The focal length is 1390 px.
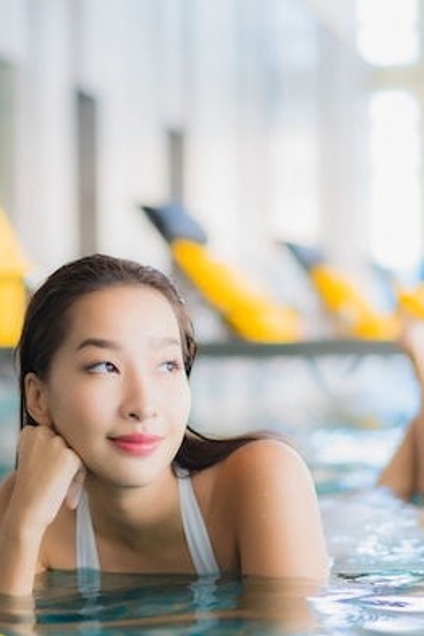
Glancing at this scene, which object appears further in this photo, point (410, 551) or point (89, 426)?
point (410, 551)

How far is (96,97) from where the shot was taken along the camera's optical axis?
34.5ft

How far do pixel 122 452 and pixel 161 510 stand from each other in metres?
0.20

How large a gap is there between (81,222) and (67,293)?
872 cm

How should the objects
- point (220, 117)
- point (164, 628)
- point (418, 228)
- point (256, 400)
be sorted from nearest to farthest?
point (164, 628) → point (256, 400) → point (220, 117) → point (418, 228)

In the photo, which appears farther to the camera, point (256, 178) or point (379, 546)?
point (256, 178)

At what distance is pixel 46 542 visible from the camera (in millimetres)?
2032

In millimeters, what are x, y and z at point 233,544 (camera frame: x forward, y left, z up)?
(1907, -30, -312)

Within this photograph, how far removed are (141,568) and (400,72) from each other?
49.6 ft

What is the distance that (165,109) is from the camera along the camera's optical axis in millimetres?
11876

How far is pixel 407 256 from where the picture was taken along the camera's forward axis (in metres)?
16.7

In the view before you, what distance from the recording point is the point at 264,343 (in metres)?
4.60

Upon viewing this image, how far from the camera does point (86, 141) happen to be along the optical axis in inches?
417

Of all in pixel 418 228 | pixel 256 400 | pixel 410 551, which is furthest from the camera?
pixel 418 228

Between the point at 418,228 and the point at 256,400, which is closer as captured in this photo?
the point at 256,400

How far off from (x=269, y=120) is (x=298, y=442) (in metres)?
10.3

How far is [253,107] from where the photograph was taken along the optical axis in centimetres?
1438

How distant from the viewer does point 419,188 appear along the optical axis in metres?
16.6

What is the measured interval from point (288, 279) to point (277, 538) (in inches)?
512

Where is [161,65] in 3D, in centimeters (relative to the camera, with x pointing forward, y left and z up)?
(1180, 43, 214)

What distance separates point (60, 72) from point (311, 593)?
28.0 ft

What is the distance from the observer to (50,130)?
9832 mm

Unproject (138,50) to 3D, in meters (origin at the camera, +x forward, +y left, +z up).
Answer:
(11.33, 0.60, 2.17)
